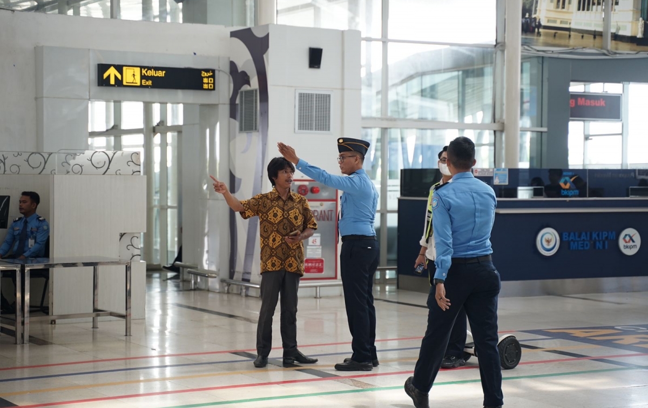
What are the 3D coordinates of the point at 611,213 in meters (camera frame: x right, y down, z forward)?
(4.16, 0.13, 12.25)

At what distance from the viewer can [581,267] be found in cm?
1206

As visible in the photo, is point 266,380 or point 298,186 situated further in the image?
point 298,186

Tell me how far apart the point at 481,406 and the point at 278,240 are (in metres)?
2.03

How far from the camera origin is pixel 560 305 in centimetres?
1084

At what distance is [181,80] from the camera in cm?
1183

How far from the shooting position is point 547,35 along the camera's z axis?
15.7m

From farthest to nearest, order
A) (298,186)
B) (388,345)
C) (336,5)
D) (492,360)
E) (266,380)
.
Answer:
(336,5) > (298,186) > (388,345) > (266,380) > (492,360)

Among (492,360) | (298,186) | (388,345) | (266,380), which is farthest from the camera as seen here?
(298,186)

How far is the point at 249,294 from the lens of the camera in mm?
11703

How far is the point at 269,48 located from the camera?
11.4 m

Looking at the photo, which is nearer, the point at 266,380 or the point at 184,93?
the point at 266,380

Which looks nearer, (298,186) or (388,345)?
(388,345)

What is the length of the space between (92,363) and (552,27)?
11730 mm

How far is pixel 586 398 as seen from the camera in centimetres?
567

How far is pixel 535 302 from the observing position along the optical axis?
11.0 m

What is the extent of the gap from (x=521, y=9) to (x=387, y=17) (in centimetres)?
278

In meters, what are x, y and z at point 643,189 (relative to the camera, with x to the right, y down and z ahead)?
(4.79, -0.21, 12.65)

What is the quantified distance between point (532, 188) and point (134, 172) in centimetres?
557

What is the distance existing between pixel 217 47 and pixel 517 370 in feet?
24.0

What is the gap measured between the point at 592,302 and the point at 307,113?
4.55 metres

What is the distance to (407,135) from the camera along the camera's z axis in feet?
46.9

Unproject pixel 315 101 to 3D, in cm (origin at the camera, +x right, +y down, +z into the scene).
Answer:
(-12, -141, 1160)
